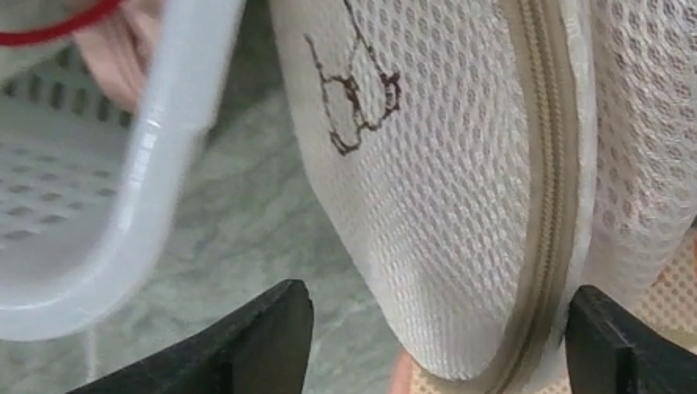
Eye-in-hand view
How far is point [91, 101] to point [231, 302], in centimetres? From point [91, 101] to point [231, 302] it is 9.3 cm.
Which one is farther, camera-wise: point [558, 10] or point [322, 371]? Between point [558, 10] and point [322, 371], the one lying at greater depth is point [322, 371].
Tell me: point [231, 302] or point [503, 360], which is nearer the camera? Of the two, point [231, 302] and point [503, 360], the one nearest the camera is point [503, 360].
Can you measure point [211, 142] to point [558, 10], in centimetres? A string stretched from point [211, 142] to point [558, 10] would measure 18.7 cm.
Could you estimate how far point [266, 16] is from the camera, in centimetres? The estimated depth of point [266, 16] from the camera is 26.8 cm.
